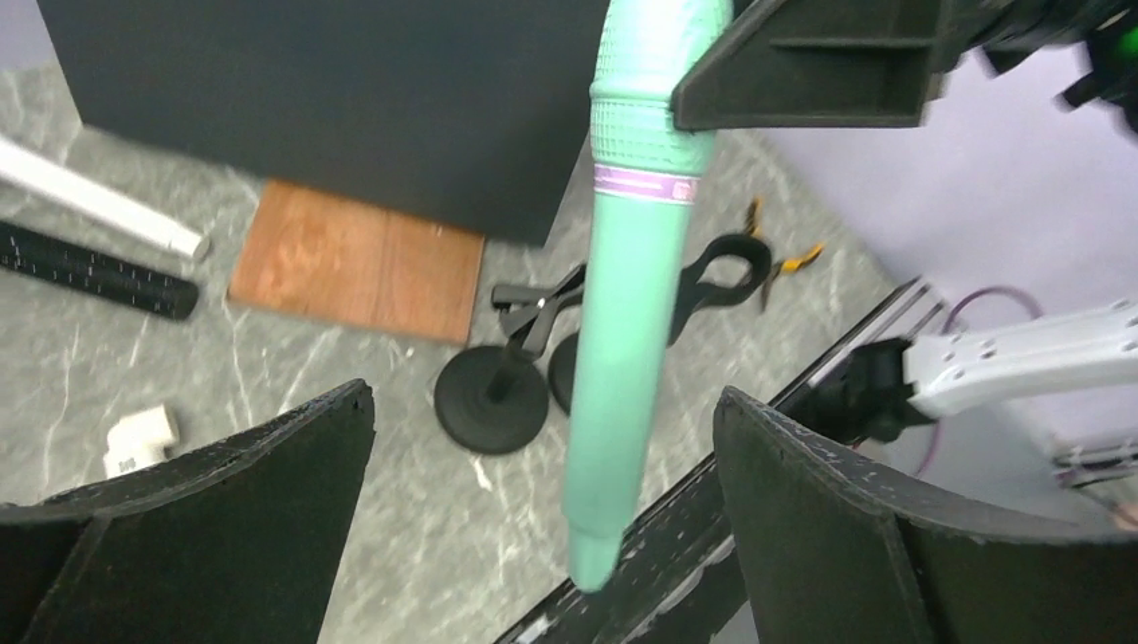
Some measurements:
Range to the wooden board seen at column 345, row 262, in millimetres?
Approx. 560 millimetres

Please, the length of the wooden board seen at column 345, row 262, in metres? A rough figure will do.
Approx. 0.22 metres

